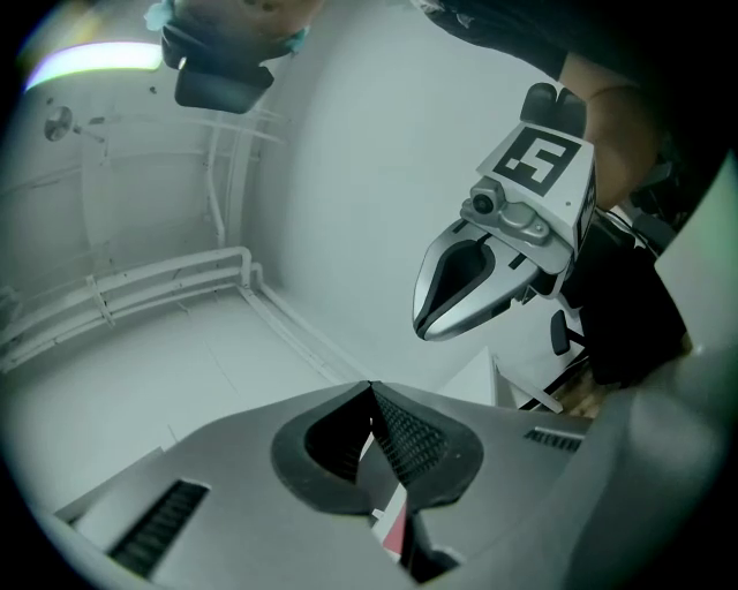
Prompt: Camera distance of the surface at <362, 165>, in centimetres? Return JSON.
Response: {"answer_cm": 103.9}

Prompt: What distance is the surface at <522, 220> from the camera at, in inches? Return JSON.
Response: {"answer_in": 3.9}

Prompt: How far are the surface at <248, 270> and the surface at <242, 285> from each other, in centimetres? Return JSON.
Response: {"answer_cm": 16.6}

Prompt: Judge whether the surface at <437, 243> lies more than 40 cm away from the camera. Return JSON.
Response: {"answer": false}

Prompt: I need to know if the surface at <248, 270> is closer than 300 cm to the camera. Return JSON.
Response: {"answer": true}

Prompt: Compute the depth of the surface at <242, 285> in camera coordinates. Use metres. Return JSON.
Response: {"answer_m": 1.490}

